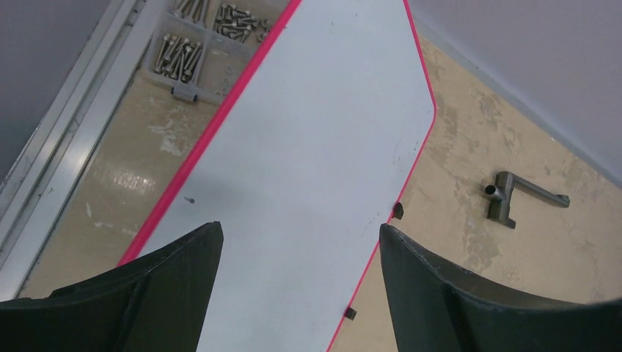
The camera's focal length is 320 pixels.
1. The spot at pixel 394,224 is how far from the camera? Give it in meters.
Around 0.461 meters.
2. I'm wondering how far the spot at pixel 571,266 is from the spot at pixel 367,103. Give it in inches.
I'd say 25.5 inches.
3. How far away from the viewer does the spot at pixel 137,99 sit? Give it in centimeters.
The spot at pixel 137,99 sits about 33.5 centimeters away.
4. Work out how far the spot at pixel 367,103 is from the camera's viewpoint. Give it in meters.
Somewhere near 0.310 meters.
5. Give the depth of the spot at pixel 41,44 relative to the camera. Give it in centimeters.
Roughly 28.9 centimeters.
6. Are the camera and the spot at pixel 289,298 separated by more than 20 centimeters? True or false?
True.
